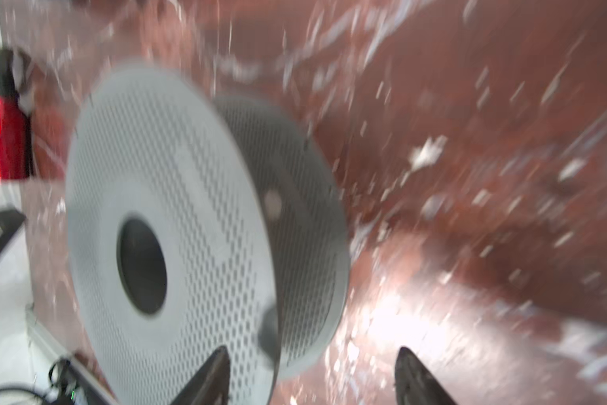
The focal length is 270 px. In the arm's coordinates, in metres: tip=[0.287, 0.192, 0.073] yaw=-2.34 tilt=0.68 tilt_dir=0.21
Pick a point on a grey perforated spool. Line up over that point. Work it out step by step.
Grey perforated spool: at (291, 173)
Where the gripper would land: (370, 292)
Error right in the picture ~ -0.051 m
Error up in the picture ~ 0.061 m
Picture right, in the arm's axes = (cos(yaw), sin(yaw)) = (cos(-2.34), sin(-2.34)) = (-0.696, -0.718)
Picture up, in the arm's axes = (-sin(yaw), cos(yaw)) = (0.718, -0.696)
Move = error right * picture right + error up * picture up = -0.051 * (-0.696, -0.718) + 0.061 * (0.718, -0.696) = (0.079, -0.006) m
Target = tip + move = (0.287, 0.192) + (0.079, -0.006) = (0.366, 0.186) m
Length of the move = sqrt(0.079**2 + (-0.006)**2) = 0.079 m
Lined up before the move (within 0.02 m)? 0.079 >= 0.02, so no
